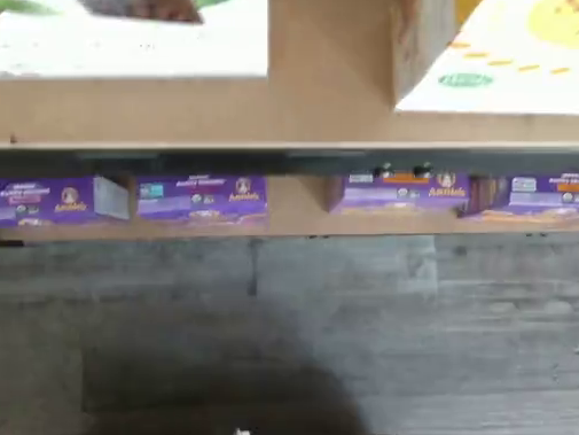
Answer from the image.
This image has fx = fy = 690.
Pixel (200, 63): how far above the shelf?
2.2 centimeters.

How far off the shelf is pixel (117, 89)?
0.0 centimeters.

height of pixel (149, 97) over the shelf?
0.0 centimeters.

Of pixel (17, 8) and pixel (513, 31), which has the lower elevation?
Pixel (17, 8).

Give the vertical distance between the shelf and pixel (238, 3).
8.3 centimeters.

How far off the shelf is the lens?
29.1 centimeters.

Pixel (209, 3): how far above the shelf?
8.5 centimeters.

